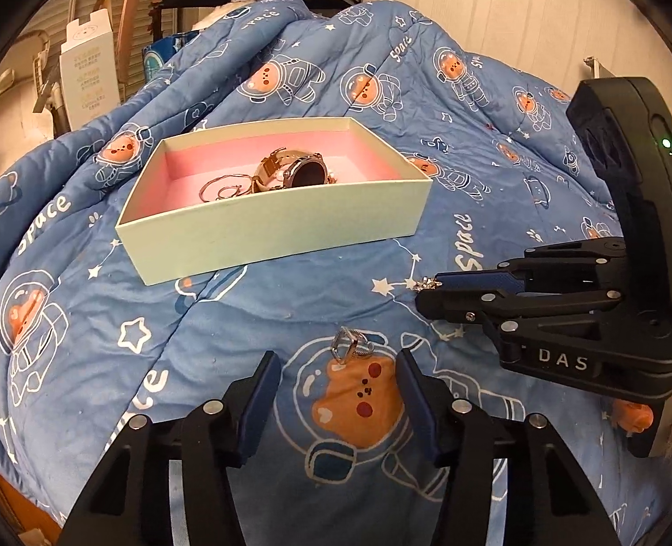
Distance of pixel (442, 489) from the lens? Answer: 7.9 centimetres
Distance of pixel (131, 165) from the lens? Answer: 21.5 centimetres
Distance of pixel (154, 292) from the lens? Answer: 13.9 centimetres
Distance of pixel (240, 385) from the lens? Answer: 8.8 centimetres
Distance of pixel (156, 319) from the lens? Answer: 12.7 centimetres
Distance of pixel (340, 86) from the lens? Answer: 31.9 centimetres
